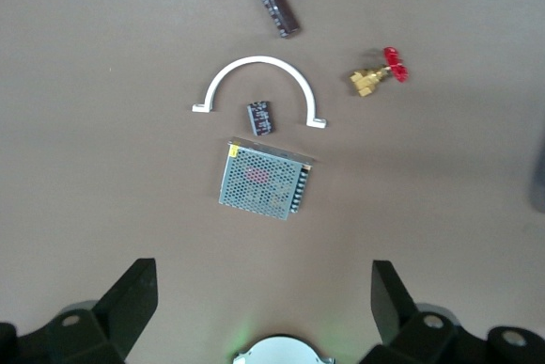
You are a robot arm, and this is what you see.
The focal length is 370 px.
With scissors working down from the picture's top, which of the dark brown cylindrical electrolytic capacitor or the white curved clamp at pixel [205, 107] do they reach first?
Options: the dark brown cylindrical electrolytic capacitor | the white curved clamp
the dark brown cylindrical electrolytic capacitor

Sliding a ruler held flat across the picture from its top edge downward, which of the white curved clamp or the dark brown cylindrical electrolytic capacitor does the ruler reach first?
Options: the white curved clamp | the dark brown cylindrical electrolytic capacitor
the dark brown cylindrical electrolytic capacitor

